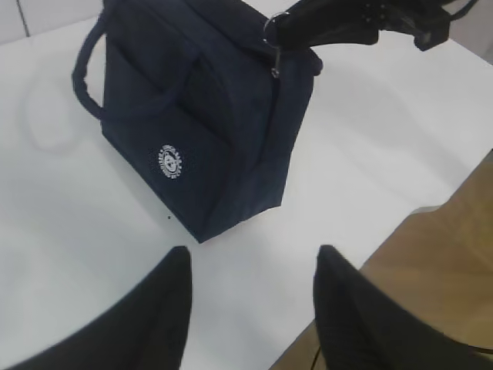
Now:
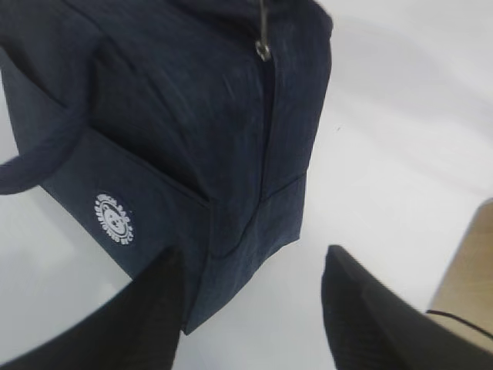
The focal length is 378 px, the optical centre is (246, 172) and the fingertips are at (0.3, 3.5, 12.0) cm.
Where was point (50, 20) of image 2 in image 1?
[167, 41]
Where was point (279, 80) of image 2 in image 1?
[281, 90]
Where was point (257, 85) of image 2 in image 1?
[269, 90]
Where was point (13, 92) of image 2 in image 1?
[114, 72]
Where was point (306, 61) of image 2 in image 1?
[298, 83]
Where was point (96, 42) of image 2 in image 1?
[196, 57]
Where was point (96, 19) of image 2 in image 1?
[197, 44]
